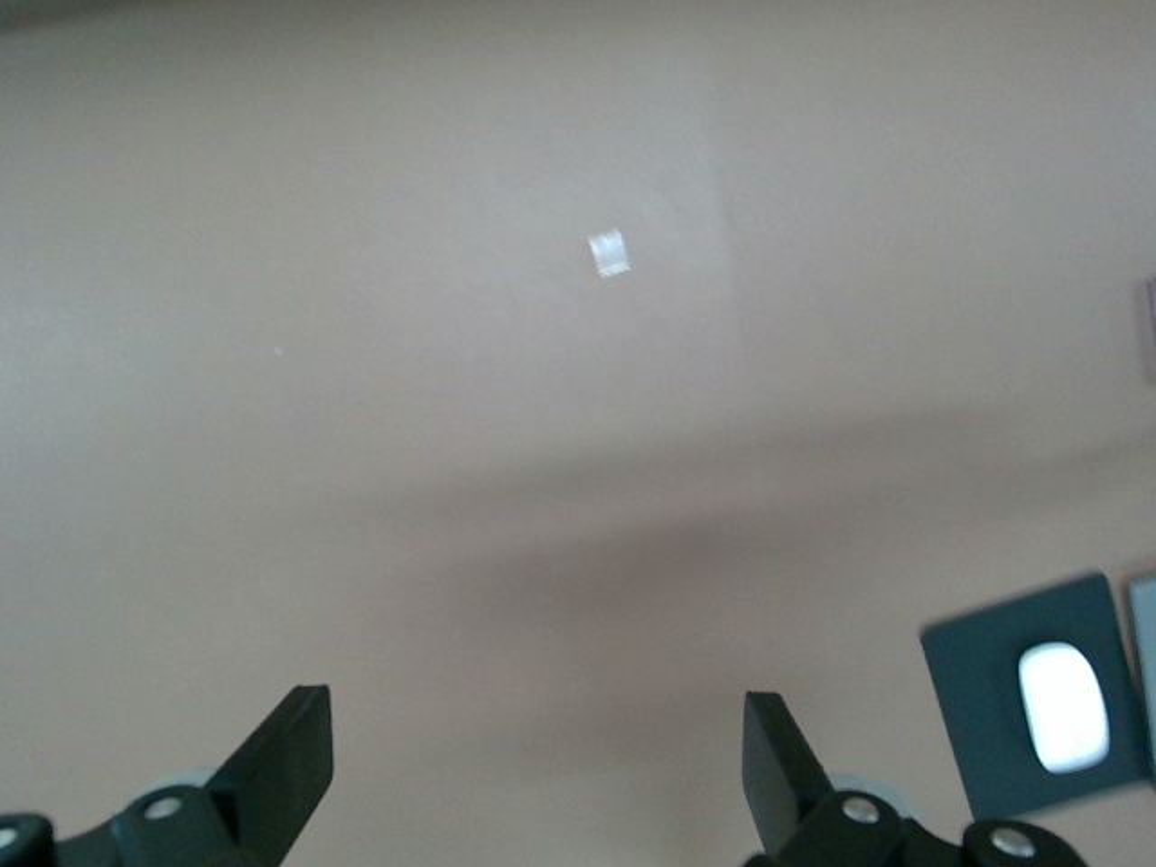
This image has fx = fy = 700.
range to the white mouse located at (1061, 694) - 22.8 inches
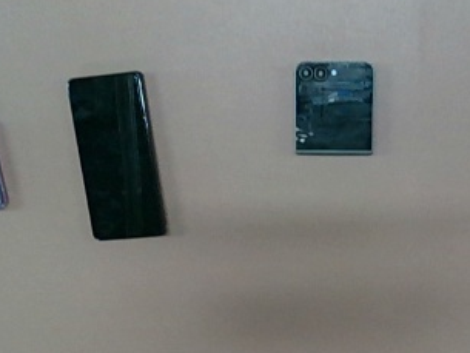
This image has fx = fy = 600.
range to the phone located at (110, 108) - 21.8 inches
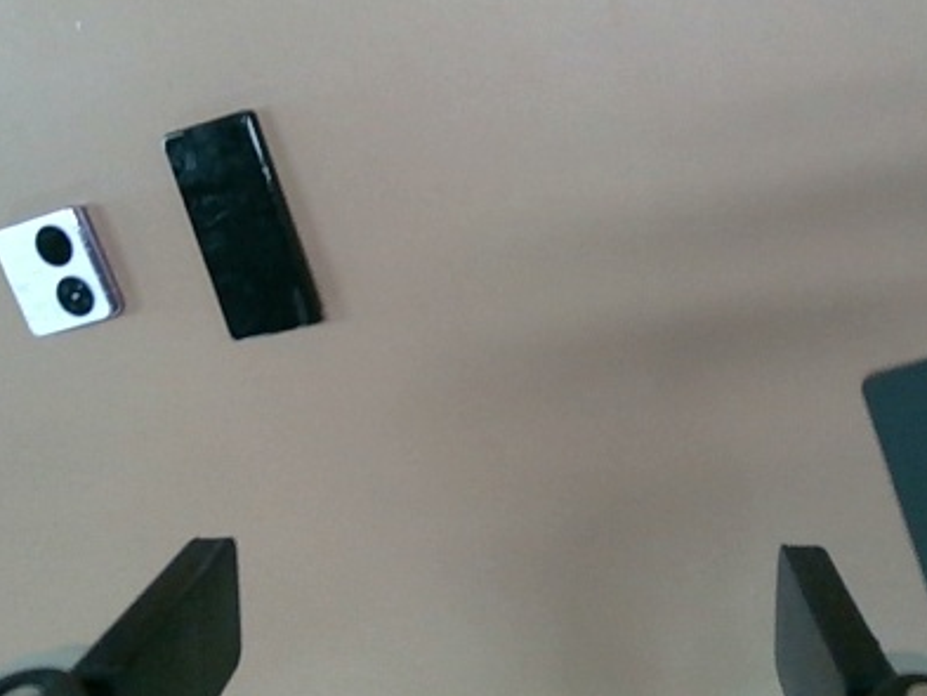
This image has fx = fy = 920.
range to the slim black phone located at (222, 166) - 24.8 inches
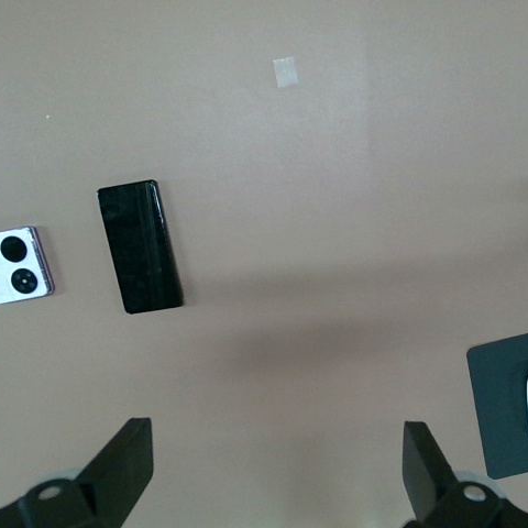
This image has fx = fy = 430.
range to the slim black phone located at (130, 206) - 19.7 inches
